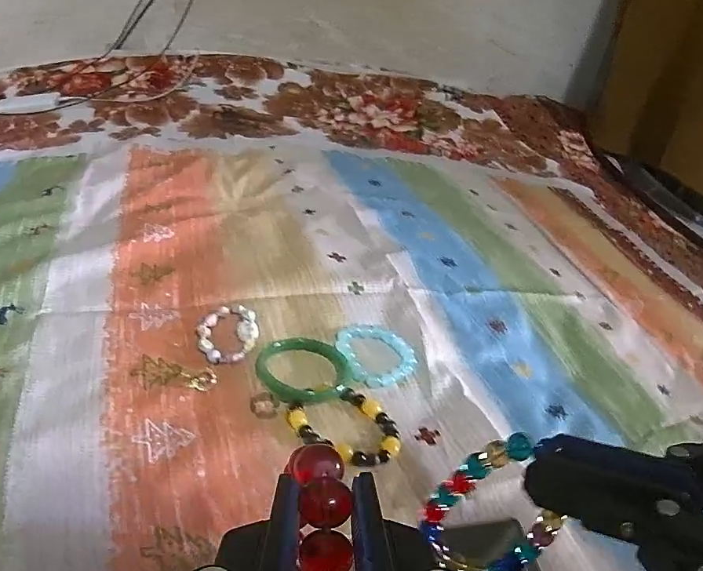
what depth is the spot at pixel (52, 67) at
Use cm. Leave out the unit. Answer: 85.1
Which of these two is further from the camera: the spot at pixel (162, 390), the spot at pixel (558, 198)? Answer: spot at pixel (558, 198)
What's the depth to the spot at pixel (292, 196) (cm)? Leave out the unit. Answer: 63.3
